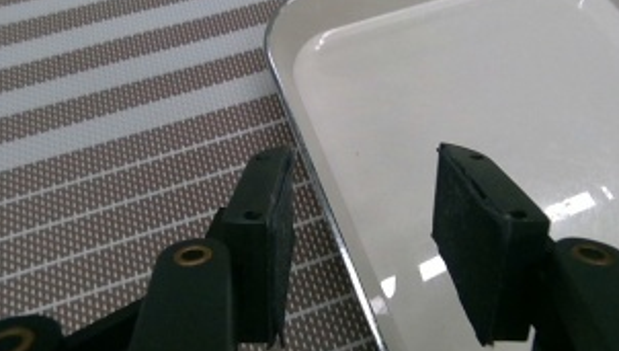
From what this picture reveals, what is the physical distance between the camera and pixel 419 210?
13.8cm

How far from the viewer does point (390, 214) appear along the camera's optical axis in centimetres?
13.7

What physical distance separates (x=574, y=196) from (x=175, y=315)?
12.9cm

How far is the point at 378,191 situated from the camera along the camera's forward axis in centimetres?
14.1

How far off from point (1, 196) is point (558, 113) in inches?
7.46

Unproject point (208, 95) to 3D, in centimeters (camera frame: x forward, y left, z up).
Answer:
(16.1, 3.7, 2.9)

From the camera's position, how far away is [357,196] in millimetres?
141

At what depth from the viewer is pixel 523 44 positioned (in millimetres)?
166

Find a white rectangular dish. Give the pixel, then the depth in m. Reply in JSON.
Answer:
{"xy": [521, 85], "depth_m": 0.158}

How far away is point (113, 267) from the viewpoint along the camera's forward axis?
0.135m

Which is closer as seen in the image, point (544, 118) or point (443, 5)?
point (544, 118)

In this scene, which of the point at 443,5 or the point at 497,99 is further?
the point at 443,5

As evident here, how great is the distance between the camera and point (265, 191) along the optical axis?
84 millimetres

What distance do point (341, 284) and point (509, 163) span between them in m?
0.068

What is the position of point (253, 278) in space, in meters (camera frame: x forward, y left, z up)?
(0.076, 0.009, -0.017)

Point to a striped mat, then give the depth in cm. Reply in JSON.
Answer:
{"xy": [39, 115], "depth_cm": 16.0}

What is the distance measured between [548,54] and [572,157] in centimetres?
4.4

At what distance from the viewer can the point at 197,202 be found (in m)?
0.143

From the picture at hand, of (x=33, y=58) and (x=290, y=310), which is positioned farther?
(x=33, y=58)
